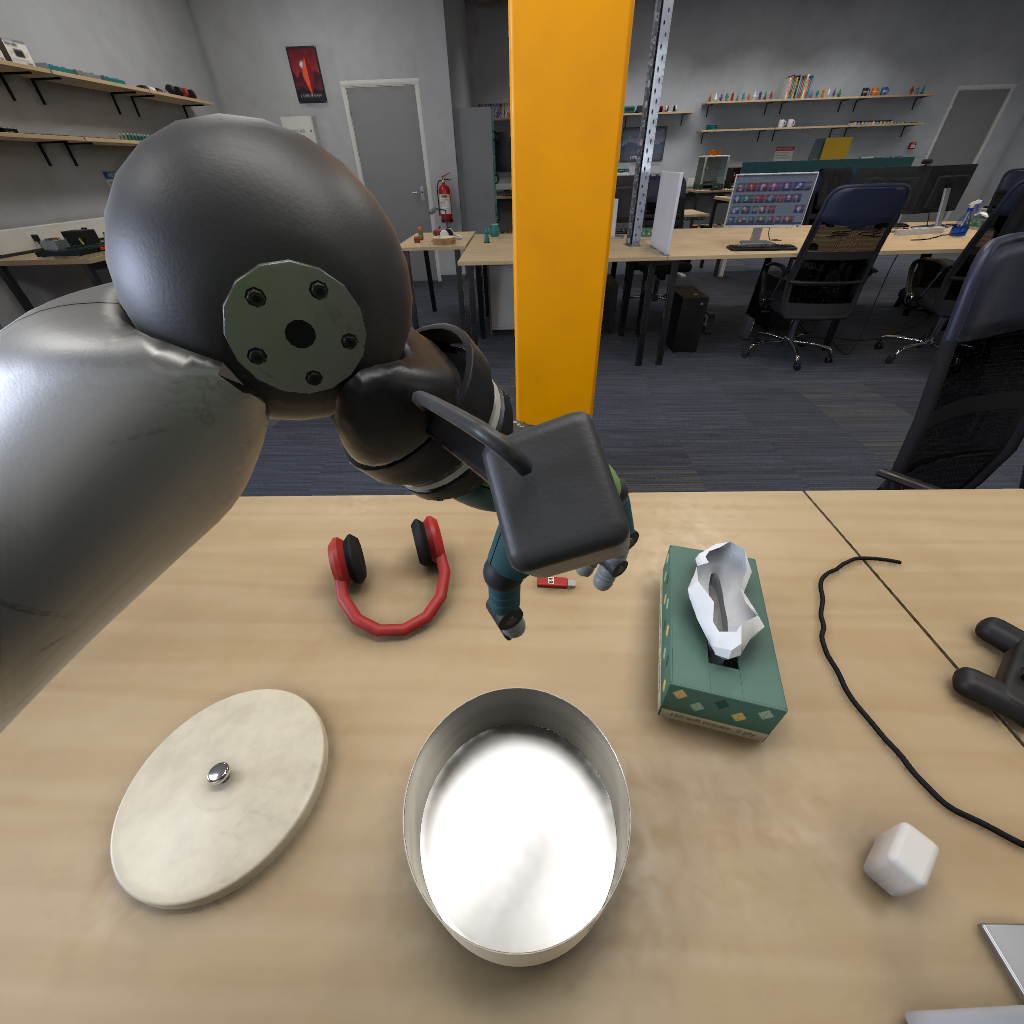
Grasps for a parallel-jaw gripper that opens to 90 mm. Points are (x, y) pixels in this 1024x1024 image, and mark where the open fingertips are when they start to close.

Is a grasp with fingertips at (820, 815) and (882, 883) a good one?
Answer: No

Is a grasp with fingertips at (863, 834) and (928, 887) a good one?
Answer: Yes

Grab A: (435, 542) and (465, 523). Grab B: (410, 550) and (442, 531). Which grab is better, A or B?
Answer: B

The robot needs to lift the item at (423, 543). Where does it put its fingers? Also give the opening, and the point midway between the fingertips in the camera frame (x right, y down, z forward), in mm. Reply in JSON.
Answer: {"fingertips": [[320, 574], [373, 558]], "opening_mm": 76, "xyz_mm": [-247, 82, 639]}

